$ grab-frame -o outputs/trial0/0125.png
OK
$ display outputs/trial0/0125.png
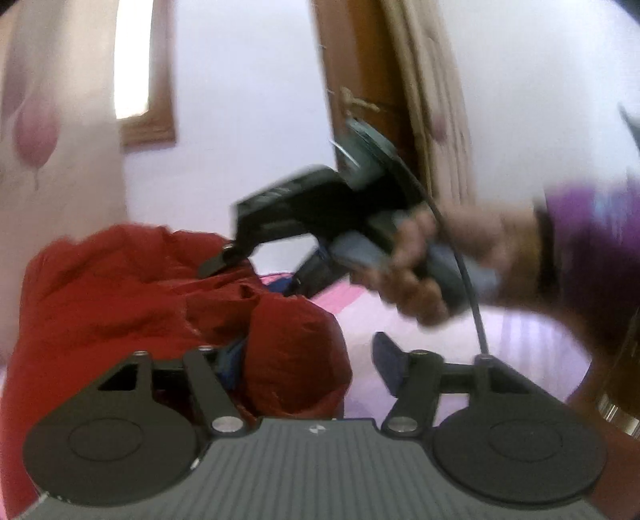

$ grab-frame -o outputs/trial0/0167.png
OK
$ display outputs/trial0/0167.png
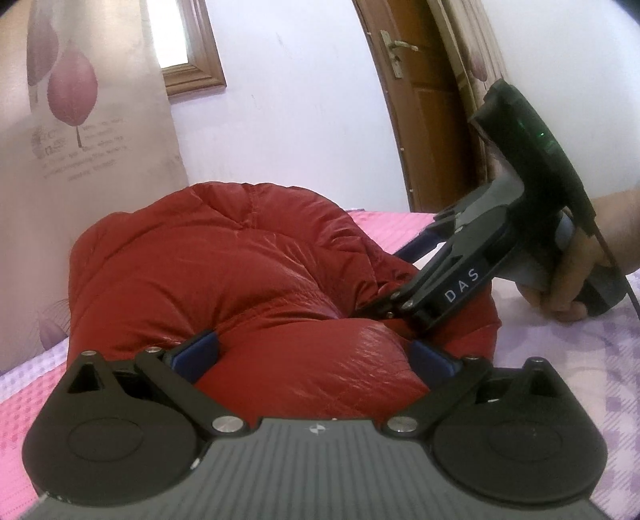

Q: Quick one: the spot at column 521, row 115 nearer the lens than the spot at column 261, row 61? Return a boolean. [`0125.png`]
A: False
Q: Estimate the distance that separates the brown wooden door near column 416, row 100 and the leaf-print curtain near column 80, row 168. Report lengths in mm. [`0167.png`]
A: About 1002 millimetres
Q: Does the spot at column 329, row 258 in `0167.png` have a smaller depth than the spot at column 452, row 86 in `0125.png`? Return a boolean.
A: True
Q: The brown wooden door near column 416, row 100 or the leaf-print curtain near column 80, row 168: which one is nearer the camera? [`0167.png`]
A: The leaf-print curtain
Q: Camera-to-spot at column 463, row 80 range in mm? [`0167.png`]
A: About 978 millimetres
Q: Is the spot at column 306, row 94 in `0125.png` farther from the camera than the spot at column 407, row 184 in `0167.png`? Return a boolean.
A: False
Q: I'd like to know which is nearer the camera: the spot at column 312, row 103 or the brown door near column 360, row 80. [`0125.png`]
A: The spot at column 312, row 103
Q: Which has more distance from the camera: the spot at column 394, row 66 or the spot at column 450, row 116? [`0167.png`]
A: The spot at column 450, row 116
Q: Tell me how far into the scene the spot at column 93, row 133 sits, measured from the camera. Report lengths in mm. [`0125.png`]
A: About 372 millimetres
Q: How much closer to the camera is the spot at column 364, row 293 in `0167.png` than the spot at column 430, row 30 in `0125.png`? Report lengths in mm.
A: 855 millimetres
